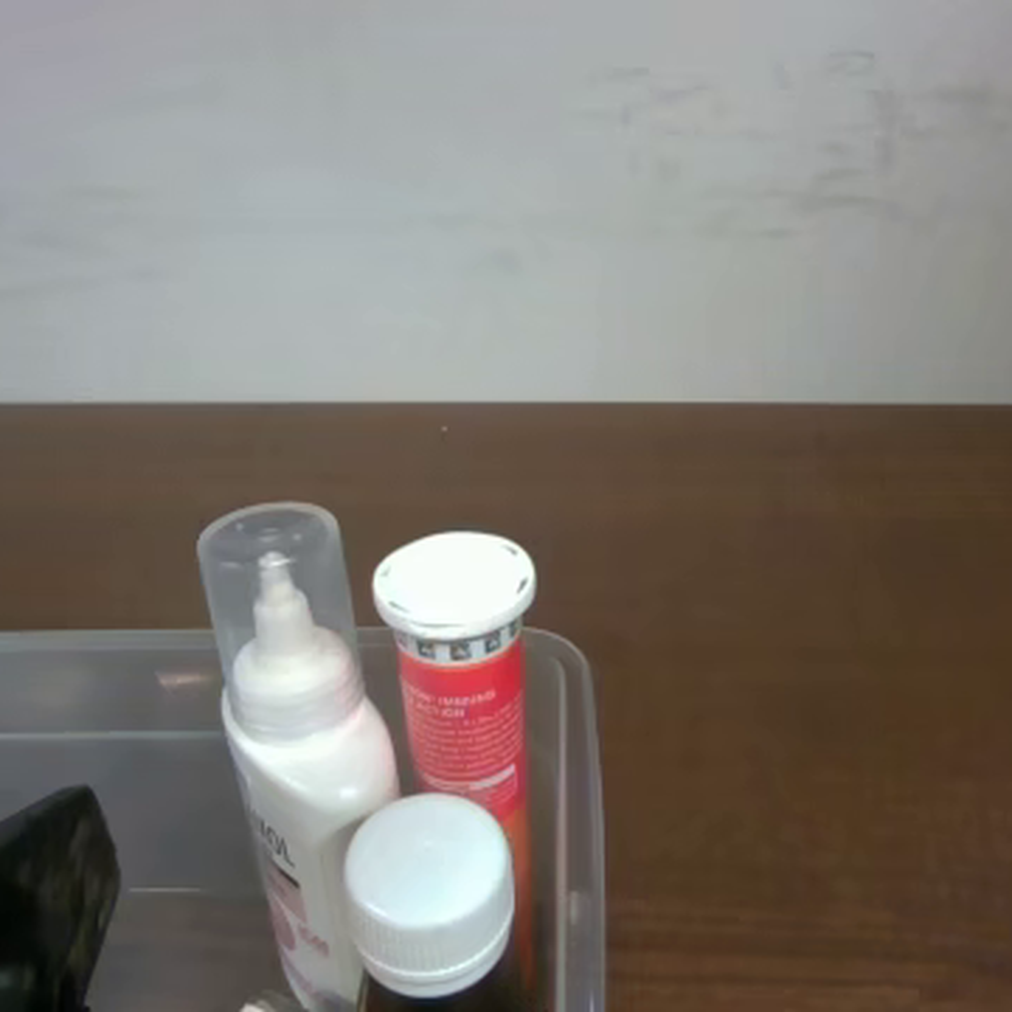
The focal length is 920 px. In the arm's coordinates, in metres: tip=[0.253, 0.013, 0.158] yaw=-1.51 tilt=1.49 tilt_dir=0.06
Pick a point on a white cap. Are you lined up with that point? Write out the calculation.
White cap: at (431, 881)
Where the gripper would land if it went straight down: below the image
Offset right in the image ≈ -0.023 m
Offset up in the image ≈ 0.040 m
Image right, in the arm's axes = (cos(yaw), sin(yaw)) = (cos(-1.51), sin(-1.51)) = (0.061, -0.998)
Image up, in the arm's axes = (-sin(yaw), cos(yaw)) = (0.998, 0.061)
Move = offset right * image right + offset up * image up = -0.023 * (0.061, -0.998) + 0.040 * (0.998, 0.061) = (0.039, 0.025) m
Goal = tip + move = (0.253, 0.013) + (0.039, 0.025) = (0.292, 0.038) m
Length of the move = sqrt(0.039^2 + 0.025^2) = 0.046 m
Lined up (within 0.02 m)? 0.046 >= 0.02, so no
